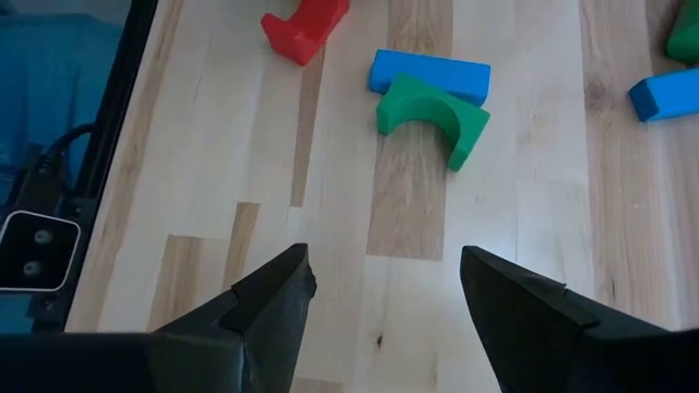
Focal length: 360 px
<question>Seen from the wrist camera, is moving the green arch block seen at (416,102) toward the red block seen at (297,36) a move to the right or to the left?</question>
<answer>left</answer>
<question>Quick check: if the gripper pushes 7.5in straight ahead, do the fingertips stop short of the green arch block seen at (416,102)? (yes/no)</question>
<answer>no</answer>
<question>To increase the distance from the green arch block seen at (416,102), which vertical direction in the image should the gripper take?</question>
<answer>down</answer>
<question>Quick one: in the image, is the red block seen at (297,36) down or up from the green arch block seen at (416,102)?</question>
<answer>up</answer>
